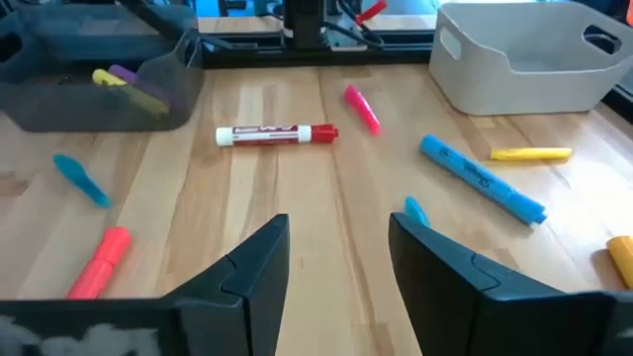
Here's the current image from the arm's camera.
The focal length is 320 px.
**Question:** Which way, rightward or leftward in the camera's view, must the yellow marker seen at 515,153 be slid to knock into the red-capped white marker seen at 298,133?
1: rightward
2: leftward
**Answer:** 2

**Question:** If the gripper closed right now aiming at the blue marker seen at 528,211, on which side of the gripper, from the camera's view, would the blue marker seen at 528,211 be left behind, left or right?
1: left
2: right
**Answer:** 2

**Question:** Sweeping your eyes across the image from right to left, which do you reach first, the pink marker seen at 354,99 or the yellow marker seen at 515,153?
1: the yellow marker
2: the pink marker
**Answer:** 1

**Question:** Mirror the photo across its vertical centre line. From the pink marker seen at 354,99, which way is the blue marker seen at 528,211 now, left or right?
1: left
2: right
**Answer:** 1

